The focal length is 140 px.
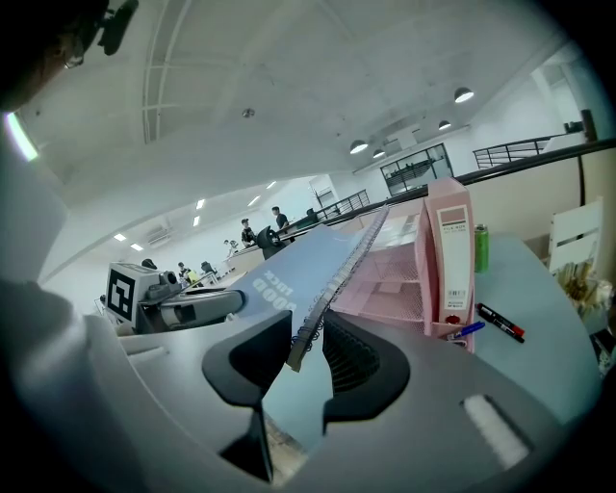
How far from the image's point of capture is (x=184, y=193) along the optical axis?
1.87 m

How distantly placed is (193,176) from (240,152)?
3.389 ft

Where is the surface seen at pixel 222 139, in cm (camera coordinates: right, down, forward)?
(-167.3, -192.4, 219.4)

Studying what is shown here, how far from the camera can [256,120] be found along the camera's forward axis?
249.5cm

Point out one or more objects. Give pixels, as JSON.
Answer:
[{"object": "organizer", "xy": [389, 279]}]

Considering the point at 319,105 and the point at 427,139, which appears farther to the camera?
the point at 427,139

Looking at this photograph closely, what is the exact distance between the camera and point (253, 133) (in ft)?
8.54

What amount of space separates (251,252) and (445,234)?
175.7 cm

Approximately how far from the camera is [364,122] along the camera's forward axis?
3751mm

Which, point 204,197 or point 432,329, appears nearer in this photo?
point 432,329

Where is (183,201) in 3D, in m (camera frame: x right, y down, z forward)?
(-2.067, -0.617, 1.875)

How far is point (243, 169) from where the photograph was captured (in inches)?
102.08

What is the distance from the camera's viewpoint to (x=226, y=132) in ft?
7.27

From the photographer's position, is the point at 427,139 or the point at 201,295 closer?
the point at 201,295

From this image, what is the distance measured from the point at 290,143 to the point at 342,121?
1751 mm

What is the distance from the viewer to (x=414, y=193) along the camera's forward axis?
0.57 meters

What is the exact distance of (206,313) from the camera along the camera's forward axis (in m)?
0.14

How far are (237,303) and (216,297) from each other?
0.086 feet
